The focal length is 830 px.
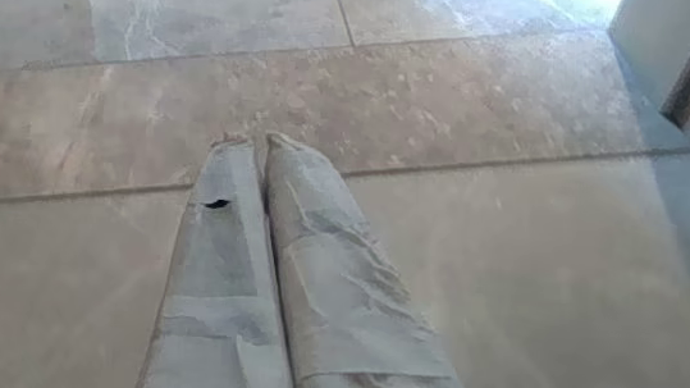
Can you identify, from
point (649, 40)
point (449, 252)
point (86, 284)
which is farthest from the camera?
point (649, 40)

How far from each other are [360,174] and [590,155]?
29.5 centimetres

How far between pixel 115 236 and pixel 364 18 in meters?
0.538

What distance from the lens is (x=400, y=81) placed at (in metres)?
1.182

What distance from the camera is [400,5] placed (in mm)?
1302

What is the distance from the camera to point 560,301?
964 millimetres

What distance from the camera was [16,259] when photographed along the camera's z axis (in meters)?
0.904

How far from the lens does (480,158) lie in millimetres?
1101

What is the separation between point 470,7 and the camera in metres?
1.318

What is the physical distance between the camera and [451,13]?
51.31 inches

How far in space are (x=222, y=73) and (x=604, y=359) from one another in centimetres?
60.0

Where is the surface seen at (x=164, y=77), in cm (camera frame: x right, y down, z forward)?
(-25.4, -16.2, 114.1)

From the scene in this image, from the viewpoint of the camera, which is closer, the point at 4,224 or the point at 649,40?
the point at 4,224

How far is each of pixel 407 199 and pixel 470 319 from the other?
17.7 cm

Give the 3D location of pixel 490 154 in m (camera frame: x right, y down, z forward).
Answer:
(0.176, -0.049, 1.107)

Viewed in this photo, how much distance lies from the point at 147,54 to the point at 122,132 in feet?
0.530

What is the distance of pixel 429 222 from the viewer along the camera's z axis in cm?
101.9

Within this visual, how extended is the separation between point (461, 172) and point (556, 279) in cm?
18.0

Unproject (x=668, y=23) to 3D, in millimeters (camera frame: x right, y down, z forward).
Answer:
(403, -217, 1164)

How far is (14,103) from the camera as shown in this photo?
1074 millimetres

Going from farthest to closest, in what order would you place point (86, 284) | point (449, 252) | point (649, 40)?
point (649, 40) → point (449, 252) → point (86, 284)

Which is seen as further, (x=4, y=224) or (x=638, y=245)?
(x=638, y=245)
